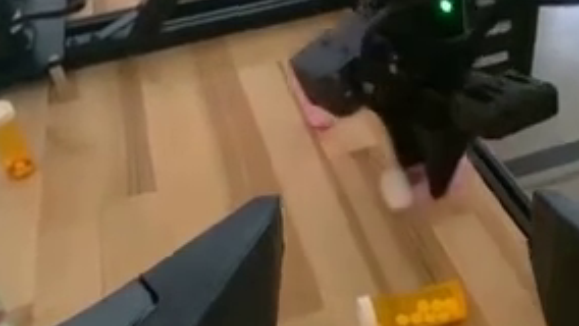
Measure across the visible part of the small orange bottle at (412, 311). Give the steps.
Physical size ≈ 6.5 cm
Endpoints: (359, 322), (465, 301)
Size in pixels = √((465 - 359)² + (322 - 301)²) = 108 px
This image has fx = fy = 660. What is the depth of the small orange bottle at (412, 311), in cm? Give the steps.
Distance = focal length × physical size / size in pixels = 660 × 6.5 / 108 = 39.7 cm
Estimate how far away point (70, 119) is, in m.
0.598
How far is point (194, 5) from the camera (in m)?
0.718
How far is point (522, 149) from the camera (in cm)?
184.1
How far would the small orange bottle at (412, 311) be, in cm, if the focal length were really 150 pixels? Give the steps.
Distance = focal length × physical size / size in pixels = 150 × 6.5 / 108 = 9.0 cm
